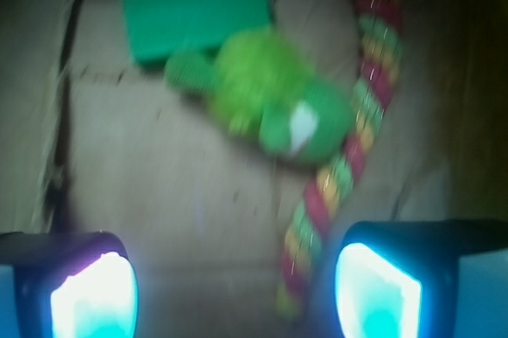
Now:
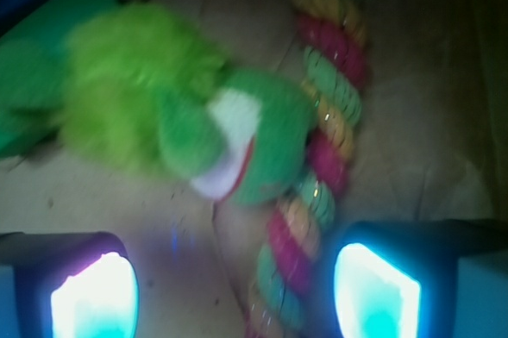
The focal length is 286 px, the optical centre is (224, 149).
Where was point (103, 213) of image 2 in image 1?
[195, 134]
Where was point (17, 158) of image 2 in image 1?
[147, 77]
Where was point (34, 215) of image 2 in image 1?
[146, 119]
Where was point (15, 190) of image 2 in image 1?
[137, 98]
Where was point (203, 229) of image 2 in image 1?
[257, 166]
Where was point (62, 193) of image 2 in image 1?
[171, 111]
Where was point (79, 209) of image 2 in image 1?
[179, 126]
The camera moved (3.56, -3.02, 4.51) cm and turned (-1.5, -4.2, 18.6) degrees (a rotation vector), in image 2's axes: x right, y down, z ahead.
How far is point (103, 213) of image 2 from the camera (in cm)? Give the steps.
In image 1: (195, 134)
Lens distortion: small
With the camera's turn undone = (195, 134) rotated by (1.5, 4.2, -18.6) degrees = (211, 133)
Disparity in x = 211 - 103 = 108 px
Pixels from centre = 211 - 224 = -13 px
Depth = (focal length * move right - pixels from centre * move ahead) / disparity = (286 * 3.56 - (-13) * 4.51) / 108 = (1018.16 - (-58.63)) / 108 = 1076.79 / 108 = 10.0 cm
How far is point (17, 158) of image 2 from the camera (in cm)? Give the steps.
In image 1: (147, 77)
Lens distortion: too large to triangulate
Depth ~ 9.8 cm
